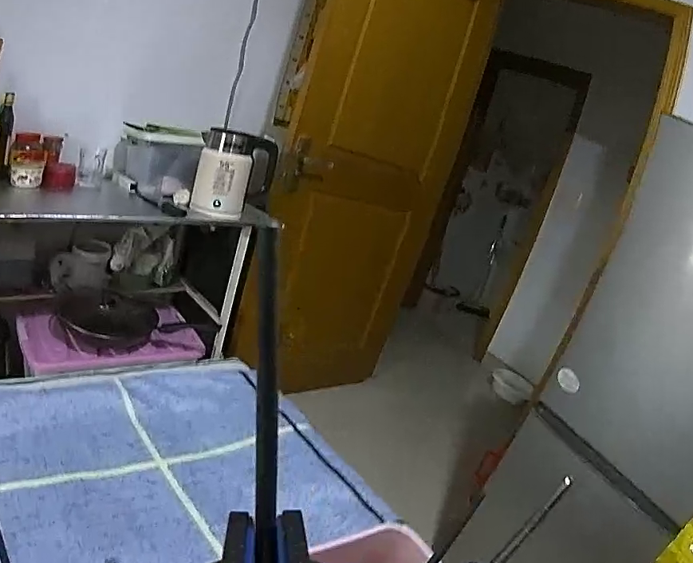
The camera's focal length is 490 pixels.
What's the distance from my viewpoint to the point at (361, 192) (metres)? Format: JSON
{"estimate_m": 1.721}
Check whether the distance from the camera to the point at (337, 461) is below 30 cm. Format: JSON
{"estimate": false}
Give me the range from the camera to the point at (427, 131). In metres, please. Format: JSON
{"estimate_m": 1.808}
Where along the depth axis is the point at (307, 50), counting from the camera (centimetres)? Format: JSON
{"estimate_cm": 148.4}
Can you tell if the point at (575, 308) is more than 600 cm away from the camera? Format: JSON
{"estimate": false}
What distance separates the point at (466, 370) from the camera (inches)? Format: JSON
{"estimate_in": 114.3}
